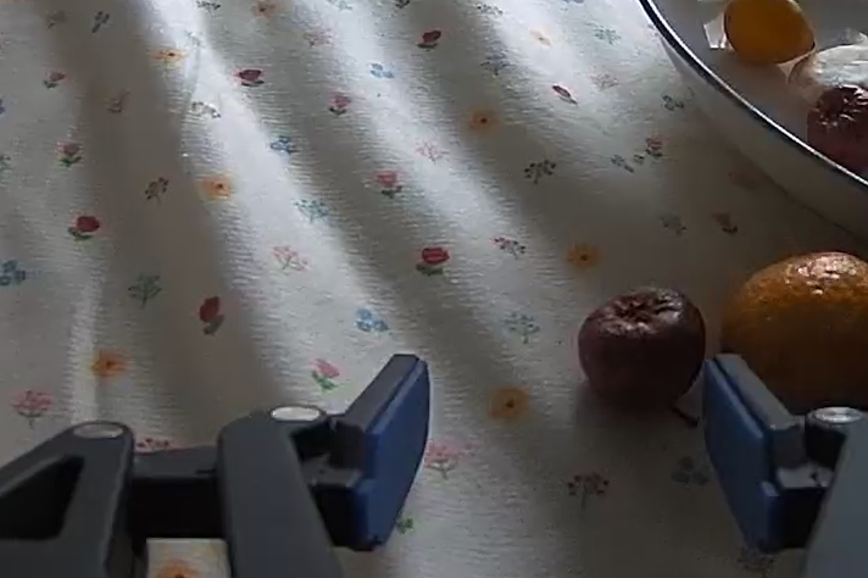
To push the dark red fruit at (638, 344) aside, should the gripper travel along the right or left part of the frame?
right

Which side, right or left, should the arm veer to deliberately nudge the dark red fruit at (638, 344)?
right

